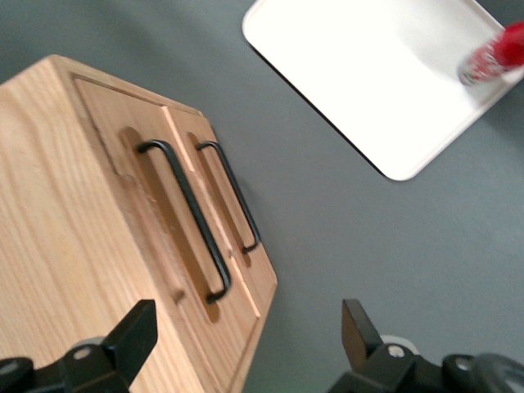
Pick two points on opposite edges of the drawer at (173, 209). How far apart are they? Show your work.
Real size: about 30.4 cm
Edges: (128, 95), (237, 371)
Size in pixels = sqrt((237 - 128)^2 + (371 - 95)^2) = 297 px
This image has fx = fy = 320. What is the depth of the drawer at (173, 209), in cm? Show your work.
Distance = focal length * real size / size in pixels = 320 * 30.4 / 297 = 32.8 cm
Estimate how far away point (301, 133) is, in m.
0.55
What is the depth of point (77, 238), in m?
0.26
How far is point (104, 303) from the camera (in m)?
0.26
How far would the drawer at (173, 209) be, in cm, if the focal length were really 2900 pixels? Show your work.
Distance = focal length * real size / size in pixels = 2900 * 30.4 / 297 = 296.8 cm
